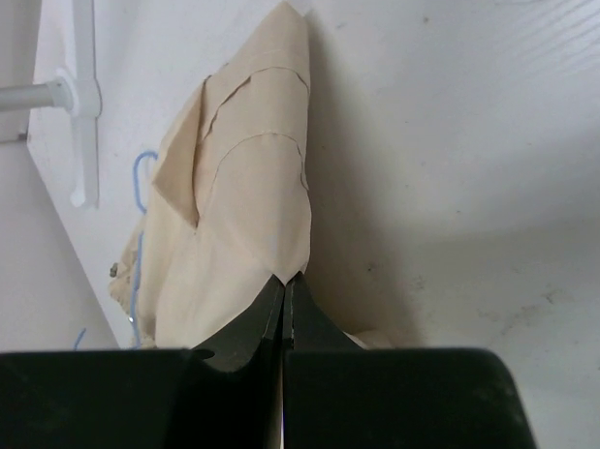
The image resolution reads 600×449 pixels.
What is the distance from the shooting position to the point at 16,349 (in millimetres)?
729

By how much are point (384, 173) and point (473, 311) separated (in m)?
0.084

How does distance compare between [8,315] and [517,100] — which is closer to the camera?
[517,100]

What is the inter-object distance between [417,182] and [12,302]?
854 mm

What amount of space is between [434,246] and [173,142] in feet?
0.589

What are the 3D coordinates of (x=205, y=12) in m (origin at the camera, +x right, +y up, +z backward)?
(-0.064, 0.146, -0.263)

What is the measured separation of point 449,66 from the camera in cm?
16.5

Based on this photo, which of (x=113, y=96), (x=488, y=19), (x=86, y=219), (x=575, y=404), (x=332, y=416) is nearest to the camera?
(x=332, y=416)

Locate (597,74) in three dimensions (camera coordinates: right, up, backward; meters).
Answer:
(0.103, 0.052, -0.132)

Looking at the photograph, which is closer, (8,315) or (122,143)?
(122,143)

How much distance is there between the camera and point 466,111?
16.6 centimetres

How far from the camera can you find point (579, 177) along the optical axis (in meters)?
0.144

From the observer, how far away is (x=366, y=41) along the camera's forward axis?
18.8cm

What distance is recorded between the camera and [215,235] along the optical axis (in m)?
0.226

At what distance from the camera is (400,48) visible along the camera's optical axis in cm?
17.7

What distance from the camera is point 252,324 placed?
9.1 centimetres

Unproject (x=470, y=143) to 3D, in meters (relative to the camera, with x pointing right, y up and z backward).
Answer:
(0.075, 0.036, -0.168)

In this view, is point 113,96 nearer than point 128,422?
No

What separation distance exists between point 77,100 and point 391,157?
0.382m

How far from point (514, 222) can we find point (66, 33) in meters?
0.446

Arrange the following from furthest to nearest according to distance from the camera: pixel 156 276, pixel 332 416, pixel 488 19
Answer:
1. pixel 156 276
2. pixel 488 19
3. pixel 332 416

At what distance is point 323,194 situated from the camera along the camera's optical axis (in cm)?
24.0

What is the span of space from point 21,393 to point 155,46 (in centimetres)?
34.5
